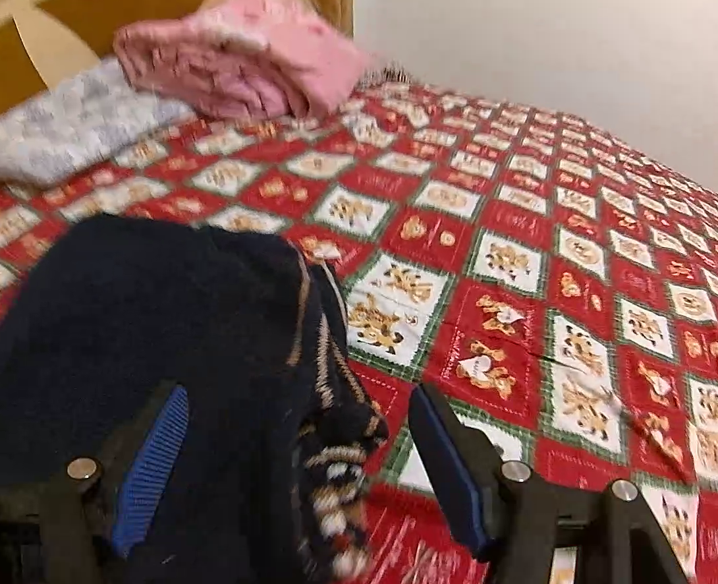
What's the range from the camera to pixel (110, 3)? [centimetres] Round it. 60 cm
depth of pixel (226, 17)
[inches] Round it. 28 in
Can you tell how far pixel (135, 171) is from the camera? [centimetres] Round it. 51 cm
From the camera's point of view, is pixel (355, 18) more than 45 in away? Yes
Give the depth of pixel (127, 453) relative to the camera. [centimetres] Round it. 7 cm
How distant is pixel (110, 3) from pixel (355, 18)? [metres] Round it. 1.24 m
